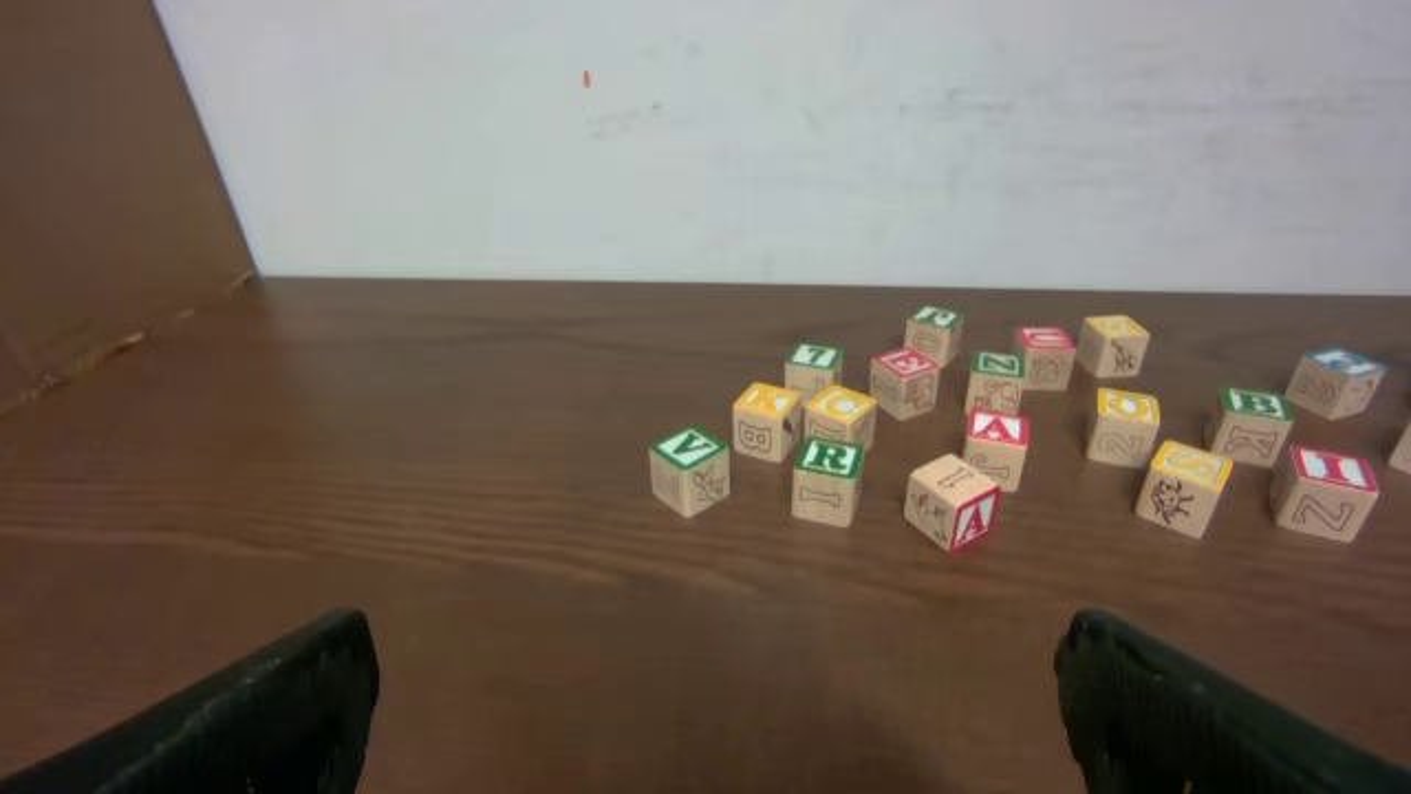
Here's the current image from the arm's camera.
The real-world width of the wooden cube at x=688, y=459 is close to 3.9 centimetres.
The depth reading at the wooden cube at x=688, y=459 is 35.4 centimetres.
